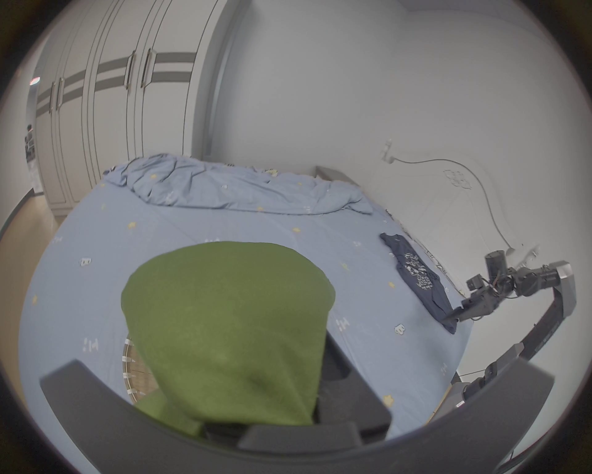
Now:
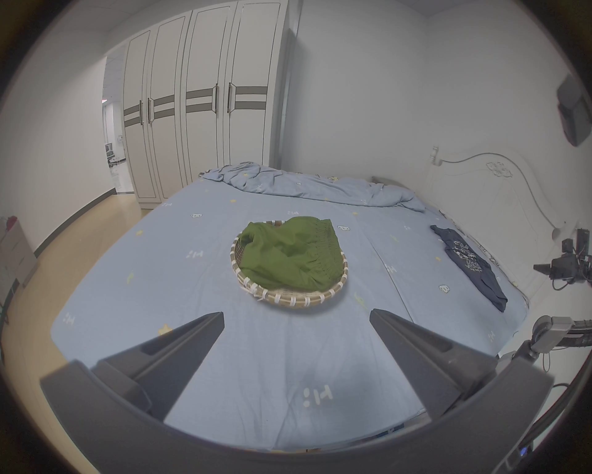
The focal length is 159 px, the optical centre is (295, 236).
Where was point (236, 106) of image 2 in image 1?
[153, 79]
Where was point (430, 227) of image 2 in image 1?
[380, 236]
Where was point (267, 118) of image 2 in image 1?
[191, 93]
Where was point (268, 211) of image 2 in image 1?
[177, 240]
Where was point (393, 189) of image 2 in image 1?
[341, 188]
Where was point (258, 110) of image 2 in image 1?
[181, 83]
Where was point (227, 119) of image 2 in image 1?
[140, 96]
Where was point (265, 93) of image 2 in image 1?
[192, 60]
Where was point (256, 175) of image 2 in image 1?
[168, 175]
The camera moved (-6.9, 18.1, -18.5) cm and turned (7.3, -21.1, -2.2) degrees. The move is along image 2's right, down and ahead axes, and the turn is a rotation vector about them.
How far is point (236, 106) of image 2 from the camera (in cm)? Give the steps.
Same point in image 1: (153, 79)
Lens distortion: too large to triangulate
Depth: about 97.6 cm
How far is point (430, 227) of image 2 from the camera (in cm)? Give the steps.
Same point in image 1: (380, 236)
Lens distortion: too large to triangulate
Depth: about 80.7 cm
